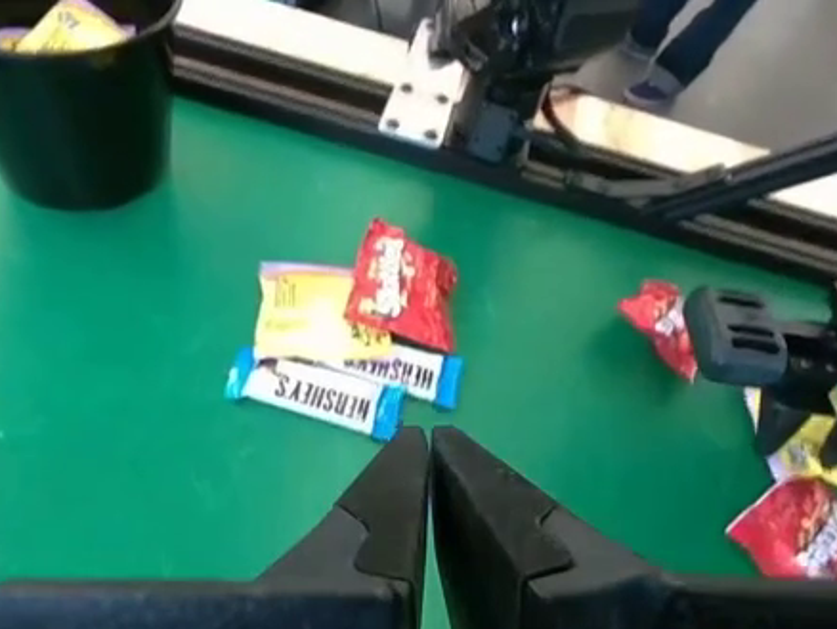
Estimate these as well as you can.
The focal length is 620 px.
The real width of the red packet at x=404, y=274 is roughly 2.4in.
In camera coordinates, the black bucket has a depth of 13.0in.
